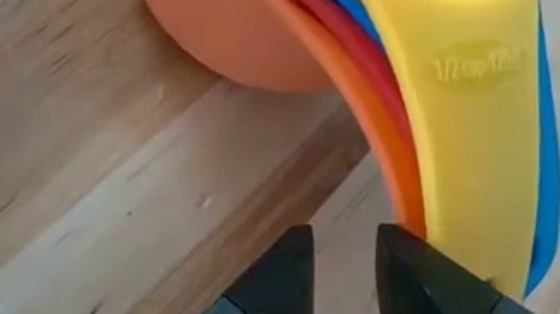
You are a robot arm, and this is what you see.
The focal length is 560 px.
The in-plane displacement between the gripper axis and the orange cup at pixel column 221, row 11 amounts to 2.6 cm to the left and 4.4 cm up.
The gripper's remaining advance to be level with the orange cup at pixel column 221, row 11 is 2.2 cm.
